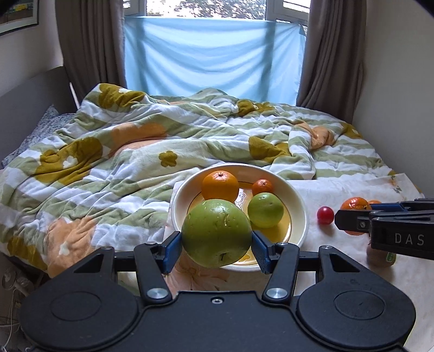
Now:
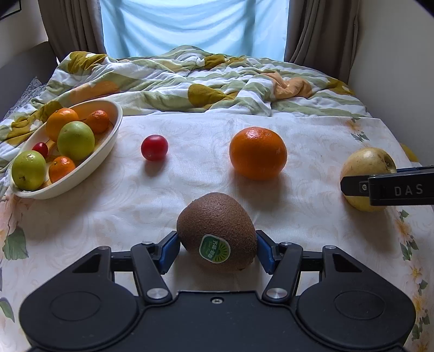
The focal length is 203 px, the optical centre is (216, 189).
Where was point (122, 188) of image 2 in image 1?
[318, 246]
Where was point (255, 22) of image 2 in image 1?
[271, 67]
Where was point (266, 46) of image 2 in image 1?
[280, 90]
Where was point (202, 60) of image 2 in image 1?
[236, 107]
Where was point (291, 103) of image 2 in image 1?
[322, 152]
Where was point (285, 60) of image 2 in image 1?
[298, 104]
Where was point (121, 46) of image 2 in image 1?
[140, 81]
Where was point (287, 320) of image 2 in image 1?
on the gripper
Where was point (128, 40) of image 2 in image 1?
[149, 76]
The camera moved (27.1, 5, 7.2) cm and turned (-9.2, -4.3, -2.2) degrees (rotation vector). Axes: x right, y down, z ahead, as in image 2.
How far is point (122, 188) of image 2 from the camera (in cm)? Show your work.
Match in image 1: (318, 246)
Lens distortion: too large to triangulate
Estimated depth ≈ 19.7 cm
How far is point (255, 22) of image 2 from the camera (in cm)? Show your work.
Match in image 1: (271, 67)
Lens distortion: too large to triangulate
Estimated depth ≈ 97.9 cm
